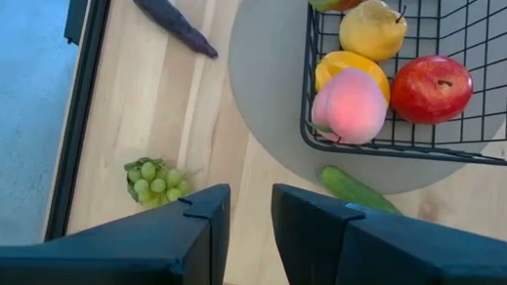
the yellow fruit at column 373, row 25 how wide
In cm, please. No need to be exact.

7 cm.

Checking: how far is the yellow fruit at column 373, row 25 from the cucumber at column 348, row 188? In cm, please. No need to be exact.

20 cm.

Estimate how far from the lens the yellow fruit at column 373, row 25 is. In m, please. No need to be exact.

0.37 m.

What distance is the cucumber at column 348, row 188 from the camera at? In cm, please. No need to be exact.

39 cm.

